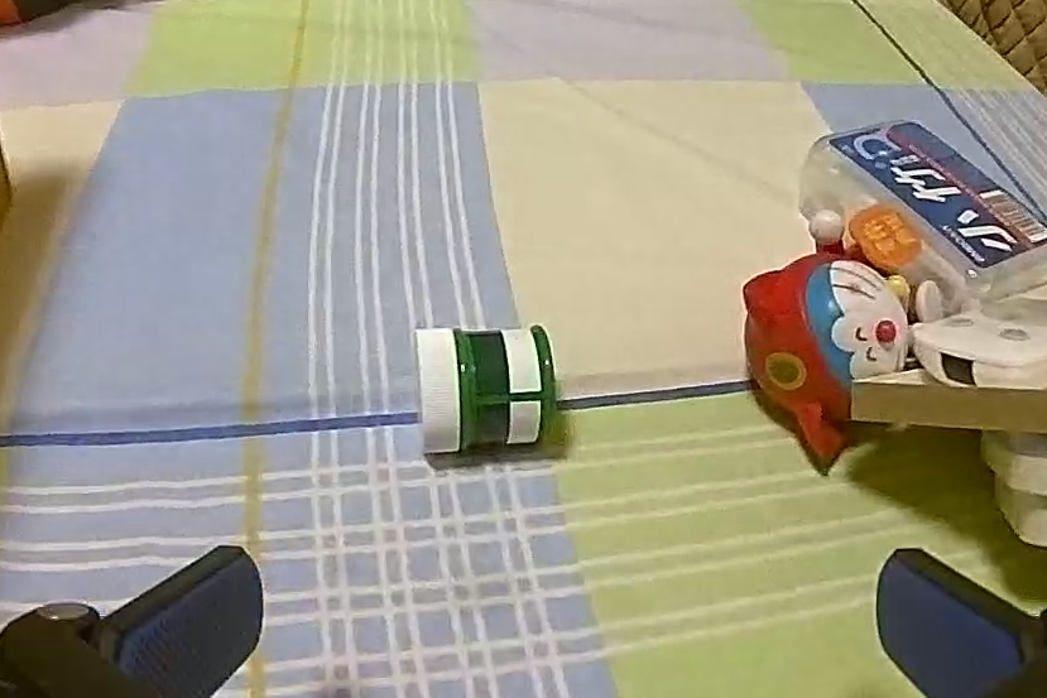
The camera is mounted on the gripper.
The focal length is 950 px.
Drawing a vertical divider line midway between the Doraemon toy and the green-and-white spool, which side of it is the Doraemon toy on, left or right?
right
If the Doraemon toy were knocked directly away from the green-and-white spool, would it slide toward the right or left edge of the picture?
right
